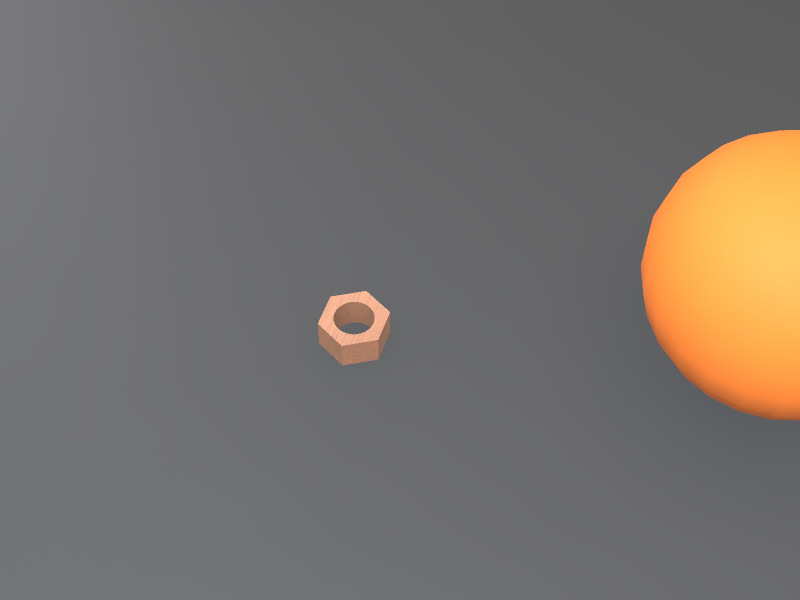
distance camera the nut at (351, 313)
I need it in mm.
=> Estimated at 385 mm.
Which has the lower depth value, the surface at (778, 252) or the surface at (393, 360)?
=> The surface at (778, 252).
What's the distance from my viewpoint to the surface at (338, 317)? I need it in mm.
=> Looks like 383 mm.
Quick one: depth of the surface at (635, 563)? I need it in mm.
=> I'd say 338 mm.
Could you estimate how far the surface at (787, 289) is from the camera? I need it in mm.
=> The camera is 314 mm from the surface at (787, 289).
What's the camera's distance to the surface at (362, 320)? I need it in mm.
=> 387 mm or so.
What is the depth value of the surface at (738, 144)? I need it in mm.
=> Roughly 343 mm.
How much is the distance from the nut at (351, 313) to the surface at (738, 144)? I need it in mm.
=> Roughly 125 mm.
